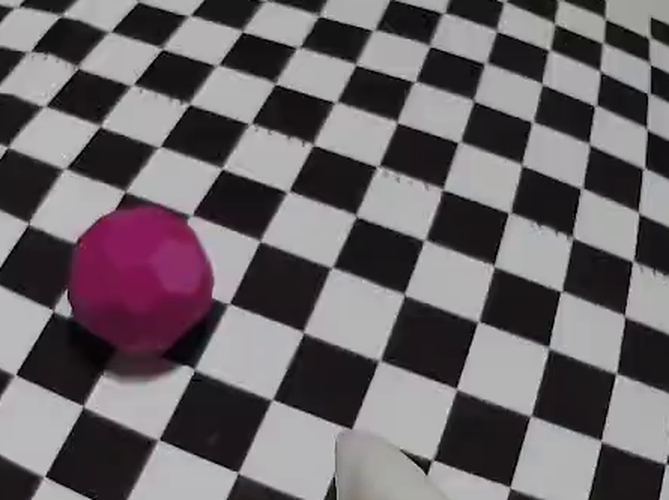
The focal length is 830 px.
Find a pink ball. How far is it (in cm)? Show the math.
Pixel: (140, 280)
Edge pixels: (86, 326), (192, 231)
Size in pixels = sqrt((192 - 86)^2 + (326 - 231)^2) = 142 px
Actual size: about 3.2 cm
Depth = focal length * actual size / size in pixels = 830 * 3.2 / 142 = 18.7 cm
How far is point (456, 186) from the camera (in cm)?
22.9
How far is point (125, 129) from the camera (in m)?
0.235
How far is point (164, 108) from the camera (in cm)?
24.0
